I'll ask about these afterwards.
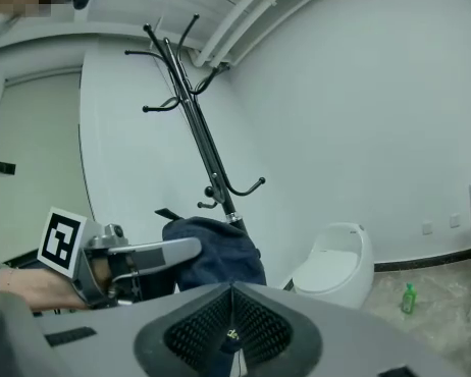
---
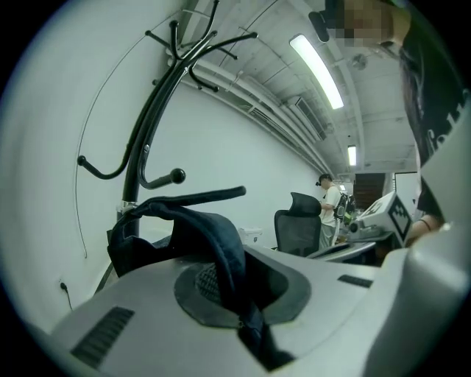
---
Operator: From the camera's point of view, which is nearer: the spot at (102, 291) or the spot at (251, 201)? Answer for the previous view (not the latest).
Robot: the spot at (102, 291)
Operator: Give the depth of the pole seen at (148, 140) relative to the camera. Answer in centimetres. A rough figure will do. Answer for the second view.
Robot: 19 centimetres
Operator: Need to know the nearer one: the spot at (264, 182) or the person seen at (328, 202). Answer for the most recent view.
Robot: the person seen at (328, 202)
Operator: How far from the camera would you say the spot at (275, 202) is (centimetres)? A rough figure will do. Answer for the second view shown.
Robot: 226 centimetres
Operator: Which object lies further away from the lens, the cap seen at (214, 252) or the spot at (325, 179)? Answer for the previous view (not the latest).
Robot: the spot at (325, 179)
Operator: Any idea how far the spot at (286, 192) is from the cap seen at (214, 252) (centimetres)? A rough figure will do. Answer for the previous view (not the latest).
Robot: 154 centimetres
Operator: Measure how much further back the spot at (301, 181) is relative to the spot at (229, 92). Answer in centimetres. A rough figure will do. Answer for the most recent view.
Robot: 136 centimetres
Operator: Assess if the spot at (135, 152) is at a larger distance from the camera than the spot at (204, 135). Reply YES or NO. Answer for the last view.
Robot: NO
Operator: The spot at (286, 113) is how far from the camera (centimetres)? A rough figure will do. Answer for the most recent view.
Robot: 169 centimetres
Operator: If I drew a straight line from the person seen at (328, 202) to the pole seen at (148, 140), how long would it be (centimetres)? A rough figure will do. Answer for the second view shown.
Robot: 200 centimetres
